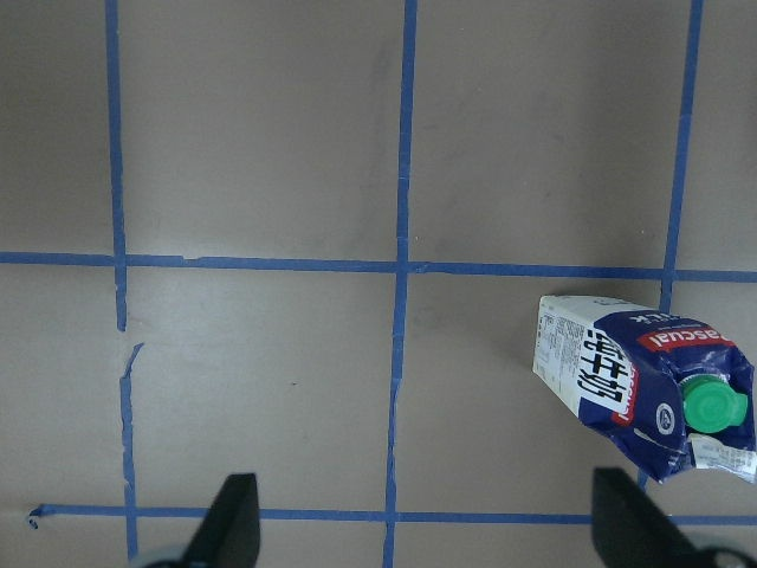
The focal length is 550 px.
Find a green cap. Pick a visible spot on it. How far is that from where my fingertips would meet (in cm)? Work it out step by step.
Where the fingertips would meet: pixel (422, 485), depth: about 16.0 cm
Green cap: pixel (713, 407), depth: about 30.6 cm
Forward = object depth - fingertip depth = 30.6 - 16.0 = 14.6 cm
Right of the fingertips: about 17.4 cm
Down from the fingertips: about 1.2 cm
Total distance = sqrt(forward^2 + right^2 + down^2) = sqrt(14.6^2 + 17.4^2 + 1.2^2) = 22.7 cm
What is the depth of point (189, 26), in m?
0.45
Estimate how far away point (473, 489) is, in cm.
52.0
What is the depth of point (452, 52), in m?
0.45
